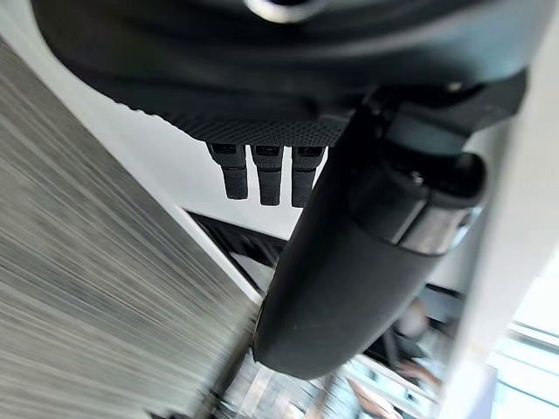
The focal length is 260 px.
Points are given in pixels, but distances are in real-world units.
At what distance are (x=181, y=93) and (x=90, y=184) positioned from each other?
0.718 metres

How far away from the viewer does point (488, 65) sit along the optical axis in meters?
0.039

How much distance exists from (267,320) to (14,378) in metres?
0.863

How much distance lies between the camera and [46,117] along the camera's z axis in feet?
1.705

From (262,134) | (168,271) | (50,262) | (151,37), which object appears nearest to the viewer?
(151,37)

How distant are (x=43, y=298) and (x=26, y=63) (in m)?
0.486

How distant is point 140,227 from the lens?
721 mm

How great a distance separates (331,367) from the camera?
69mm

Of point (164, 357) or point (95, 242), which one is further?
point (164, 357)

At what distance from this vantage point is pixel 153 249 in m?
0.765

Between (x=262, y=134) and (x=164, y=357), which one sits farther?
(x=164, y=357)

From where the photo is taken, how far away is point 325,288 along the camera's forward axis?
0.167 ft

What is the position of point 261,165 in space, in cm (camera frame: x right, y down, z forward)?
(-1.7, -3.2, 14.6)

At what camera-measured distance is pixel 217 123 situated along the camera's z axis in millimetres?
73

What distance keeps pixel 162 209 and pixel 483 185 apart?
2.718ft

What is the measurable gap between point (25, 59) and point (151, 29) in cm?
68.9

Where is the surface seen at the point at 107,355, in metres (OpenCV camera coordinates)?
(-0.517, 0.379, 0.729)

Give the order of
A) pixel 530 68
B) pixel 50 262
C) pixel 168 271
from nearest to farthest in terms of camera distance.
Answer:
pixel 530 68 → pixel 50 262 → pixel 168 271

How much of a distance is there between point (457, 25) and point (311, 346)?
0.065 m

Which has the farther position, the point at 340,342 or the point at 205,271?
the point at 205,271

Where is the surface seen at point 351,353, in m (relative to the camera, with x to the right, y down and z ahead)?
(0.015, 0.032, 0.064)

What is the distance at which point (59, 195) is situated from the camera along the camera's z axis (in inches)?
22.17

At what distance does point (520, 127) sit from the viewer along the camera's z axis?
0.140 meters
